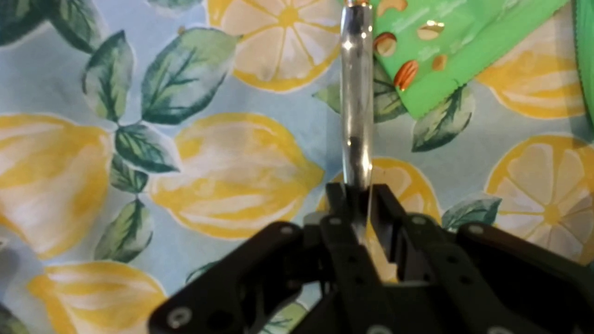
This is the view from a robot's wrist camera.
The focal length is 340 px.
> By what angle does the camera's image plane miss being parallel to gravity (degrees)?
83°
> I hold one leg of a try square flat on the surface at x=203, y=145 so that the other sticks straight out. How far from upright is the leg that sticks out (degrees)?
0°
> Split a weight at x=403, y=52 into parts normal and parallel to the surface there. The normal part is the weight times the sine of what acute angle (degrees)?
76°
